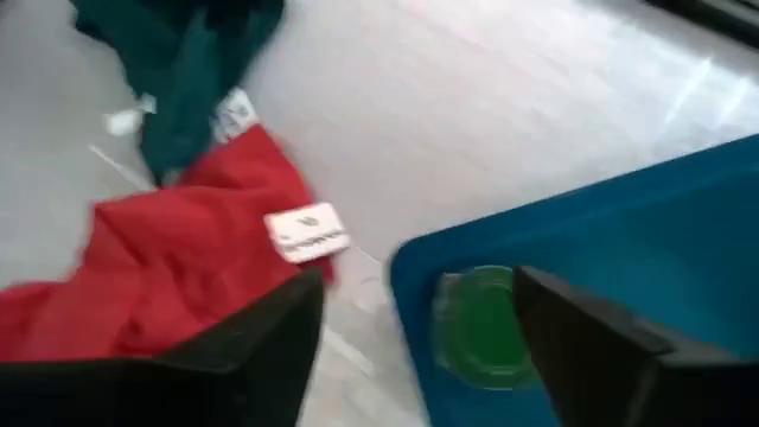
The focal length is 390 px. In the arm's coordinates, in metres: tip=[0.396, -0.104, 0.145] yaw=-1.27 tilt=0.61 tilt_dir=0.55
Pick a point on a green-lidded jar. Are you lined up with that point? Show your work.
Green-lidded jar: at (482, 326)
Spot straight below the gripper: (443, 294)
Gap right in the picture ≈ 0.017 m
Gap up in the picture ≈ -0.015 m
Picture right, in the arm's axes = (cos(yaw), sin(yaw)) = (cos(-1.27), sin(-1.27)) = (0.296, -0.955)
Picture up, in the arm's axes = (-sin(yaw), cos(yaw)) = (0.955, 0.296)
Move = gap right × picture right + gap up × picture up = 0.017 × (0.296, -0.955) + (-0.015) × (0.955, 0.296) = (-0.009, -0.021) m
Goal = tip + move = (0.396, -0.104) + (-0.009, -0.021) = (0.387, -0.125) m
Length of the move = √((-0.009)² + (-0.021)²) = 0.023 m
Lined up (within 0.02 m)? 0.023 ≥ 0.02, so no
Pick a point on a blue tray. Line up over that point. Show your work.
Blue tray: at (664, 225)
Spot straight below the gripper: (443, 294)
Gap right in the picture ≈ 0.141 m
Gap up in the picture ≈ 0.042 m
Picture right, in the arm's axes = (cos(yaw), sin(yaw)) = (cos(-1.27), sin(-1.27)) = (0.296, -0.955)
Picture up, in the arm's axes = (-sin(yaw), cos(yaw)) = (0.955, 0.296)
Move = gap right × picture right + gap up × picture up = 0.141 × (0.296, -0.955) + 0.042 × (0.955, 0.296) = (0.082, -0.122) m
Goal = tip + move = (0.396, -0.104) + (0.082, -0.122) = (0.478, -0.226) m
Length of the move = √(0.082² + (-0.122)²) = 0.147 m
Already lined up (within 0.02 m)? 0.147 ≥ 0.02, so no
